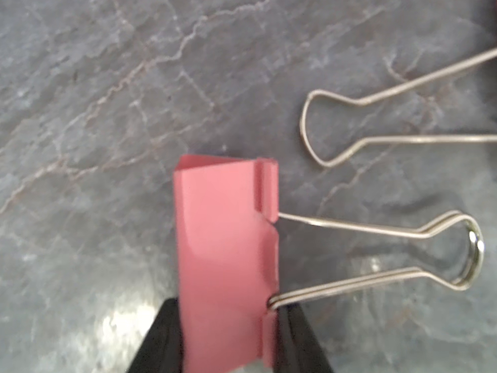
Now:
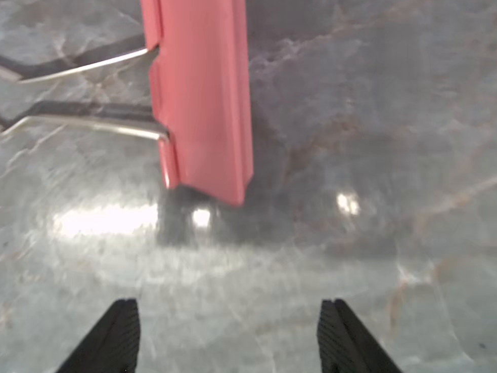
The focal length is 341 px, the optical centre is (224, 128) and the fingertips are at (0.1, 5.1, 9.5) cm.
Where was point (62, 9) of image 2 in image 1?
[394, 24]
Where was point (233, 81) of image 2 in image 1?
out of view
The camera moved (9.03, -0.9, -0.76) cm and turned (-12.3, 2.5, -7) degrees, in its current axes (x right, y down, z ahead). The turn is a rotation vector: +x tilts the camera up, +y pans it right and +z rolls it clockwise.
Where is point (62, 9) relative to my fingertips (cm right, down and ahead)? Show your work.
Match in image 1: (394, 24)
Lens distortion: small
Without the rotation = (394, 24) rotated by (12.3, -2.5, 7) degrees = (406, -36)
Parallax in x = 406 - 62 = 344 px
Pixels from centre = 406 - 224 = 182 px
Depth = (focal length * move right - pixels from centre * move ahead) / parallax = (341 * 9.03 - 182 * (-0.76)) / 344 = (3079.23 - (-138.32)) / 344 = 3217.55 / 344 = 9.4 cm
Right of the camera ~ -4.5 cm
Down from the camera ~ -3.1 cm
Offset = (right, down, depth) - fingertips = (-4.5, -3.1, 9.4) - (0.1, 5.1, 9.5) = (-4.6, -8.2, -0.1) cm
Between the fingers? no
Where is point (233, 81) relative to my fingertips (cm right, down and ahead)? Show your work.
Match in image 1: out of view, so can't triangulate
Estimated depth ~ 7.9 cm
Right of the camera = (x - centre x) * depth / focal length = (233 - 224) * 7.9 / 341 = 0.2 cm
Down from the camera = (y - centre y) * depth / focal length = (81 - 128) * 7.9 / 341 = -1.1 cm
Offset = (right, down, depth) - fingertips = (0.2, -1.1, 7.9) - (0.1, 5.1, 9.5) = (0.1, -6.2, -1.6) cm
Between the fingers? no
